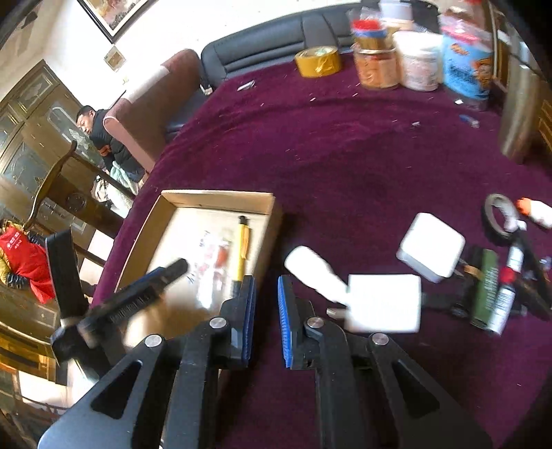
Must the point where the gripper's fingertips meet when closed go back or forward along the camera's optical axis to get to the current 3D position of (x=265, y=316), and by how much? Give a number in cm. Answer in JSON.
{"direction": "forward", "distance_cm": 5.8}

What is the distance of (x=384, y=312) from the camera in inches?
5.01

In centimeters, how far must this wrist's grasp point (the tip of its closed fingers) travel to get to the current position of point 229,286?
9.5

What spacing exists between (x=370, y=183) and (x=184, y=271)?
22.0 centimetres

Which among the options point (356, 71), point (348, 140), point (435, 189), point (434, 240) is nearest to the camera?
point (434, 240)

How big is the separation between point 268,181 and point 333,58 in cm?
34.5

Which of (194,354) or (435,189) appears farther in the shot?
(435,189)

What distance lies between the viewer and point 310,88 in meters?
0.355

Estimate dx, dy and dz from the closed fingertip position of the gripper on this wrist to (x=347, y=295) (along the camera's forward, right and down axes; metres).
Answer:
(0.025, 0.064, 0.019)

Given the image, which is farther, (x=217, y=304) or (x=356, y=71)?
(x=356, y=71)

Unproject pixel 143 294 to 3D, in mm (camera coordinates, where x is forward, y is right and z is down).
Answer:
(143, -97, 54)

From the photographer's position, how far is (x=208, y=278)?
0.227 meters

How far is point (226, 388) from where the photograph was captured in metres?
0.161

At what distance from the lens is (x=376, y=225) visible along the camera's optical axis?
0.613 feet

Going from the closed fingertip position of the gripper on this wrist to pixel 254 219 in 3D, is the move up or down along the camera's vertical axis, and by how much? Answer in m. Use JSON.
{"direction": "up", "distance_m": 0.045}

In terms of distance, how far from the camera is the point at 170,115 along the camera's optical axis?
1.207 m

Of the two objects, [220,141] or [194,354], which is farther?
[220,141]

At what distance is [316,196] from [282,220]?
4.7cm

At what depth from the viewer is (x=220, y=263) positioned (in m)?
0.230

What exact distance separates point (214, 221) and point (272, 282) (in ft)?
0.379

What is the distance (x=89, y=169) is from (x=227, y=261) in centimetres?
90.4

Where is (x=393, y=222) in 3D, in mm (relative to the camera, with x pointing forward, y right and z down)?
(180, 125, -3)

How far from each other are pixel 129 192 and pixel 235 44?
45.38 inches

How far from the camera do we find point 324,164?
0.815 feet

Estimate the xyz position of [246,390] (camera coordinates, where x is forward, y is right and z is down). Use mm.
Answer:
(154, -17, 153)

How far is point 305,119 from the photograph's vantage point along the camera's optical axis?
306mm

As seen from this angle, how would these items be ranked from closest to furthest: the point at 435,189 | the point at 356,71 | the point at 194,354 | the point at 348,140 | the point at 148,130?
the point at 194,354 < the point at 435,189 < the point at 348,140 < the point at 356,71 < the point at 148,130
